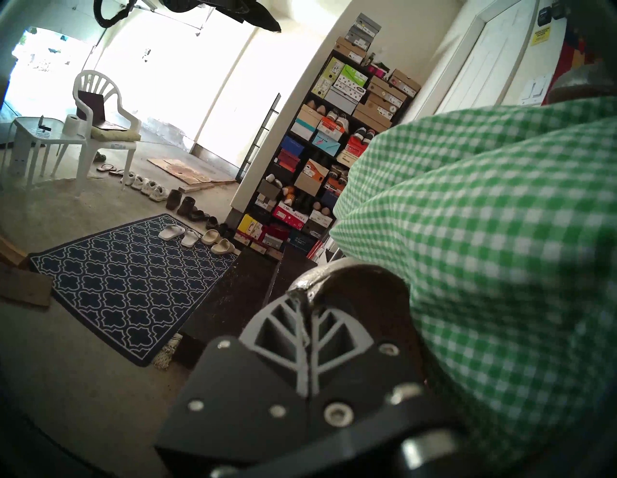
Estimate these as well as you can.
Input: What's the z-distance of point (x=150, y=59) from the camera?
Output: 3.91 m
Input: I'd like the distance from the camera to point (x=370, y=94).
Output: 1.72 m
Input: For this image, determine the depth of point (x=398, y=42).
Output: 1.76 m
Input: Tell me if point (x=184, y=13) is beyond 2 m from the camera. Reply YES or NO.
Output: YES
